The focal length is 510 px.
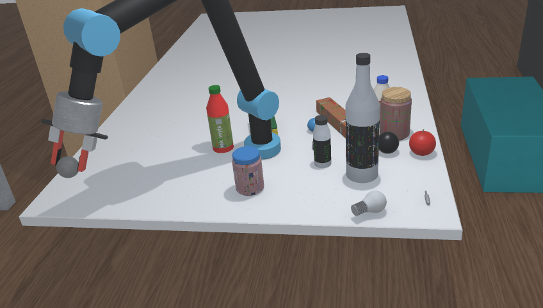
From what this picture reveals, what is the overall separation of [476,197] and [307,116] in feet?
3.34

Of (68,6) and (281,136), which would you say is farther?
(68,6)

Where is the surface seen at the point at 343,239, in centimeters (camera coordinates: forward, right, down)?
(199.4, 28.0, 33.2)

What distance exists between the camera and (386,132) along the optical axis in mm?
1293

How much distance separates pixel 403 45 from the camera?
197.1 cm

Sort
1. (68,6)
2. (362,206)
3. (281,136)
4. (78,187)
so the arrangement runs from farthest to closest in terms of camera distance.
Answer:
(68,6), (281,136), (78,187), (362,206)

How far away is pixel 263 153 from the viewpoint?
1325mm

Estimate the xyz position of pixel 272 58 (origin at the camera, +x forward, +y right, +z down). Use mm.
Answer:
(1962, 4, -363)

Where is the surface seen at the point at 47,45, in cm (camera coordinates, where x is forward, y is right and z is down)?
(198.3, -86.3, -41.9)

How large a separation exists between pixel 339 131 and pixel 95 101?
0.69 metres

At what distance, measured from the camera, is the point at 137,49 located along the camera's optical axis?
85.01 inches

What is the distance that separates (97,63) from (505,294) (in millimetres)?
1468

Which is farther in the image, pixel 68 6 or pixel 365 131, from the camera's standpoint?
pixel 68 6

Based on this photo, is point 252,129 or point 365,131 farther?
point 252,129

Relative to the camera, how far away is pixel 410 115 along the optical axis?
1338 mm

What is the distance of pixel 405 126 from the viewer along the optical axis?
1340 millimetres

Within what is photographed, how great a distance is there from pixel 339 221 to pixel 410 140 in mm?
324

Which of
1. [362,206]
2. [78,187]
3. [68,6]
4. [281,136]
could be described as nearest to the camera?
[362,206]

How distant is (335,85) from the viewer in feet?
5.59

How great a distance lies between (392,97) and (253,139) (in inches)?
14.67

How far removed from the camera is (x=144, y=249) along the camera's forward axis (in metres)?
2.04

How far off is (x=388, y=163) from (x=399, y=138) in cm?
11.5

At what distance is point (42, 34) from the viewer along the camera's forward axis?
1962 mm
